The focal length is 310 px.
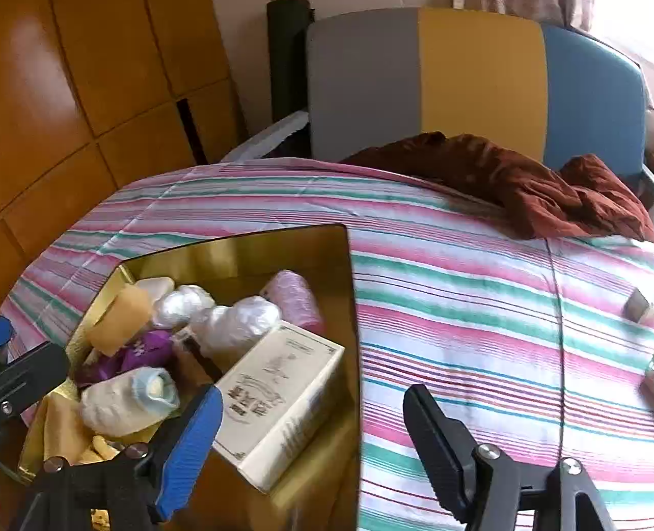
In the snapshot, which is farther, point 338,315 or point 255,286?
point 255,286

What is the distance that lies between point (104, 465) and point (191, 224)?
44.5 centimetres

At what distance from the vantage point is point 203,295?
0.298 metres

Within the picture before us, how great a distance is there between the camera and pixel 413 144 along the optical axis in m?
0.584

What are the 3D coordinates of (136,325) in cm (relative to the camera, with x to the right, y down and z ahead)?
(-16.2, 4.7, 22.7)

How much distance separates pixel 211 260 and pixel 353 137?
79.4cm

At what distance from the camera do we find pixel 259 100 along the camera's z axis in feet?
4.313

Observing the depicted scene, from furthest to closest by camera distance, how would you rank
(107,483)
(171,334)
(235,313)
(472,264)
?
(472,264) → (171,334) → (235,313) → (107,483)

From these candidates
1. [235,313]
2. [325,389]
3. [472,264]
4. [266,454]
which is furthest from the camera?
[472,264]

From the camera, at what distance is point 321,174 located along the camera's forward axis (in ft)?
1.678

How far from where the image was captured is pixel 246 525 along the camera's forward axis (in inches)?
5.72

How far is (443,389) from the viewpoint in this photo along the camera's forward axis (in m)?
0.206

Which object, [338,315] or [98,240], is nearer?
[338,315]

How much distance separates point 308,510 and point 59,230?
3.196 feet

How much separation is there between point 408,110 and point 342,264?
747 mm

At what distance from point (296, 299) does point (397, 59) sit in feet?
2.874

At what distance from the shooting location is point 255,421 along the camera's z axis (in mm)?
149

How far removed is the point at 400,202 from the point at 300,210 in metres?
0.135

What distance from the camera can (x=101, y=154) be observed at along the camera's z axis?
30.26 inches

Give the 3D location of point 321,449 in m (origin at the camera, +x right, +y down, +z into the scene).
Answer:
(-0.003, 0.124, 0.186)

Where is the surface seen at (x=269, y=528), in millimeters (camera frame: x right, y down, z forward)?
(-35, 166, 144)

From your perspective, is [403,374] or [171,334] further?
[171,334]

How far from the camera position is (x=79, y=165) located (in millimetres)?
701
